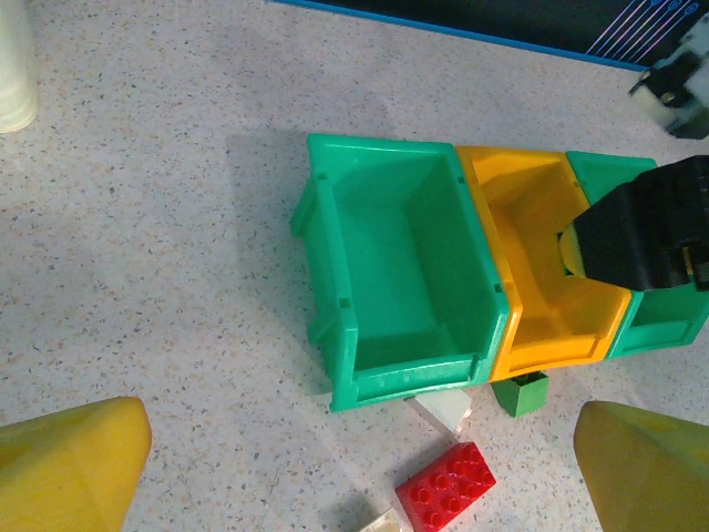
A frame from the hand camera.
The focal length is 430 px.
How far does the spot at pixel [361, 32] lie from the point of view of this shot? Answer: approx. 0.490 metres
As seen in the photo, which lies farther from the camera: the spot at pixel [649, 175] or the spot at pixel [309, 200]? Answer: the spot at pixel [309, 200]
Measure the spot at pixel [309, 200] to the spot at pixel [523, 264], straight line. Answer: approx. 0.231 metres
Who's closer to the camera, the spot at pixel [523, 264] or the spot at pixel [552, 501]? Answer: the spot at pixel [552, 501]
How far does the camera sit from the spot at pixel [145, 171]? Answer: approx. 0.331 metres
Give the depth of the spot at pixel [377, 236] relative to the camera. Answer: approx. 0.372 metres
